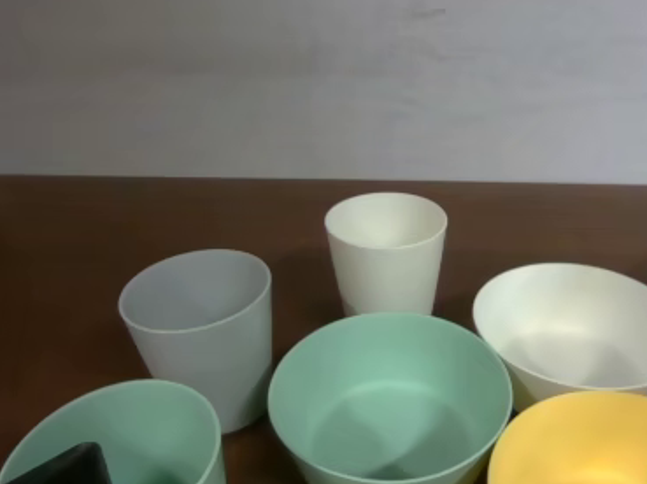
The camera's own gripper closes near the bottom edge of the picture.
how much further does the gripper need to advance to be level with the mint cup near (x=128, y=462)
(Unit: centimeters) 11.1 centimetres.
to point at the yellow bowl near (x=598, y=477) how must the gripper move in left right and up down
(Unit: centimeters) Right by 10.3 centimetres; down by 14.5 centimetres.
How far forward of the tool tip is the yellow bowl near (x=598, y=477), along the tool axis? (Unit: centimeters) 13.7 centimetres.
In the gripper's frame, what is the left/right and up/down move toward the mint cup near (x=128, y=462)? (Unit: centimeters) Left by 11.3 centimetres; down by 11.0 centimetres.
